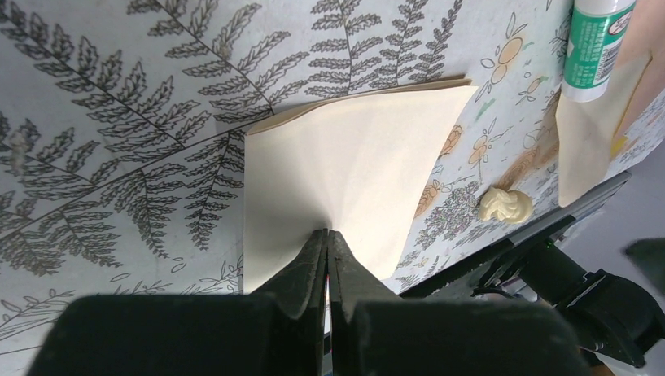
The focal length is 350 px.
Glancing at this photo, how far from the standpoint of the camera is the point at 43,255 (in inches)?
3.31

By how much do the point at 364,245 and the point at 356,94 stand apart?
0.09m

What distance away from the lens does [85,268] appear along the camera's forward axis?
9.3cm

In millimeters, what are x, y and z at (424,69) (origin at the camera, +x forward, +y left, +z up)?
(119, -31, 40)

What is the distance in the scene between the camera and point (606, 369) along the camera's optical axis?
0.40m

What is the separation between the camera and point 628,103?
0.906 ft

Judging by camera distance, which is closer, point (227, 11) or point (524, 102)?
point (227, 11)

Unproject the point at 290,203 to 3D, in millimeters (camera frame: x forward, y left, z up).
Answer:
(124, 15, -5)

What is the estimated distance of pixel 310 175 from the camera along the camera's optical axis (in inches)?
4.72

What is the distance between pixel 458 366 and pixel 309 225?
0.11 meters

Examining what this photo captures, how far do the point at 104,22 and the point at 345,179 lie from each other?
0.09 metres

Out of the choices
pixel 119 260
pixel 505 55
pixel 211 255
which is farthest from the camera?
pixel 505 55

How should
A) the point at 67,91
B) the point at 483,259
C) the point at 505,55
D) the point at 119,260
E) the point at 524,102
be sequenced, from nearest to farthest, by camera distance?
the point at 67,91, the point at 119,260, the point at 505,55, the point at 524,102, the point at 483,259

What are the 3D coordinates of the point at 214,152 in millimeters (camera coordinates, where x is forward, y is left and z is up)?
(93, 31, 9)

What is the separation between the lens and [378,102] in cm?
11.5

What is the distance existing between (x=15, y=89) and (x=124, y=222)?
4.0 cm

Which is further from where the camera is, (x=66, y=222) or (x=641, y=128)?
(x=641, y=128)

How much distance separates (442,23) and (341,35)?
0.04 m

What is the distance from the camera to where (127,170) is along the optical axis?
0.270 feet

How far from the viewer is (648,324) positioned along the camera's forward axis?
368mm

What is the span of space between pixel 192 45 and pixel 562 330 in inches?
3.06

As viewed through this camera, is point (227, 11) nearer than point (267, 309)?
No

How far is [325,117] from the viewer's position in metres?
0.11
